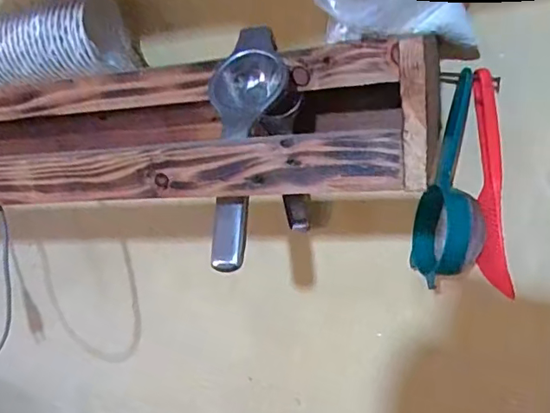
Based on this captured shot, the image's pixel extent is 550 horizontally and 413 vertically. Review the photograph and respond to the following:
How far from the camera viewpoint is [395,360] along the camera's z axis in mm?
584

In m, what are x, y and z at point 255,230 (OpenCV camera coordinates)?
(-0.022, 0.026, 0.578)

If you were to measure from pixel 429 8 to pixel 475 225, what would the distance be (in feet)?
0.58

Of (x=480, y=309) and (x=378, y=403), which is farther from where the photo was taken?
(x=378, y=403)

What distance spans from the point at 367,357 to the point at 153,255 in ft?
0.90

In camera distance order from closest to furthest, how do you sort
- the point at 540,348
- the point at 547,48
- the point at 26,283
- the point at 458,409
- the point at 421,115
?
the point at 421,115
the point at 547,48
the point at 540,348
the point at 458,409
the point at 26,283

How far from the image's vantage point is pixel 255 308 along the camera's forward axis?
61.9 centimetres

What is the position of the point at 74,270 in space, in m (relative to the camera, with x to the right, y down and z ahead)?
(-0.267, 0.085, 0.701)

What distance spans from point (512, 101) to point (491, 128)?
3.7 cm

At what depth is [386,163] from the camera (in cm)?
30.9

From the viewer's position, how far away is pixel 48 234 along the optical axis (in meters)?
0.68

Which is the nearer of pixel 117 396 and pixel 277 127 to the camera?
pixel 277 127

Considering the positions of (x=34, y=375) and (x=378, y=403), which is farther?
(x=34, y=375)

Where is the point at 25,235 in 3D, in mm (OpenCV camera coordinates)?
(-324, 38, 683)

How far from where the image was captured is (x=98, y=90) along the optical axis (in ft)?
1.64

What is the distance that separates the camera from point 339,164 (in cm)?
31.8

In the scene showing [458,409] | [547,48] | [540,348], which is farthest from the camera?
[458,409]

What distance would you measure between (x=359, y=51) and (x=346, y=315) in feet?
0.97

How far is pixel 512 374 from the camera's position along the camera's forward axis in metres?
0.55

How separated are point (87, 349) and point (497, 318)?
0.54 m

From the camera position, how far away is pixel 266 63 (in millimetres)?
424

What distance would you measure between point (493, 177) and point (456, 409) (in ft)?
0.93

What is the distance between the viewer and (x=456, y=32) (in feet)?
1.38
